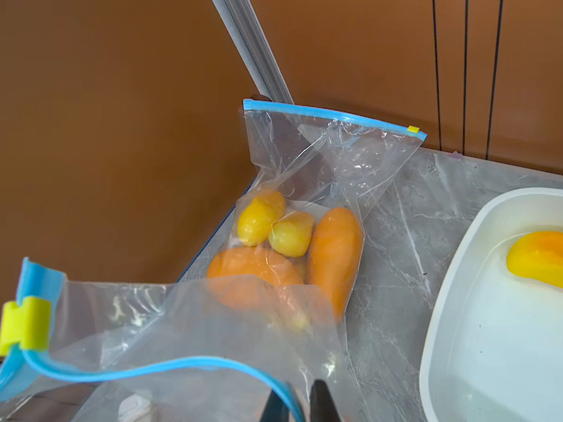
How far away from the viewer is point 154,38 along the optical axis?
1.689 ft

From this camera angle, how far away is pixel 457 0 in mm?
365

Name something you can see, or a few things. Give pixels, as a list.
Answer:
- slider (24,325)

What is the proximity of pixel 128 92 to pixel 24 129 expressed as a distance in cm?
14.2

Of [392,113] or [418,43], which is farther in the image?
[392,113]

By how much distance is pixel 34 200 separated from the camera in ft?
1.509

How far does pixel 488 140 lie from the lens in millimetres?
477

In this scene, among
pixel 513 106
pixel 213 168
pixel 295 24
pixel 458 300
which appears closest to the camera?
pixel 458 300

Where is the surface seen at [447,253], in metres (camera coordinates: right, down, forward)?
(0.230, 0.054, 0.424)

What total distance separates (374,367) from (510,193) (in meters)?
0.254

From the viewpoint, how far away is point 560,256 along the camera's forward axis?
0.324m

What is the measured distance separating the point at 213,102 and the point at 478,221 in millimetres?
486

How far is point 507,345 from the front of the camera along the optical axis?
13.31 inches

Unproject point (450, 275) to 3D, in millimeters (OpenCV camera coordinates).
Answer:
(182, 65, 330)

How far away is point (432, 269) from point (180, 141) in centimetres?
46.4

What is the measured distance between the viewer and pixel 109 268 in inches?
21.88

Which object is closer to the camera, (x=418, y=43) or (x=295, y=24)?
(x=418, y=43)

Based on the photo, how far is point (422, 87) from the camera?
480mm
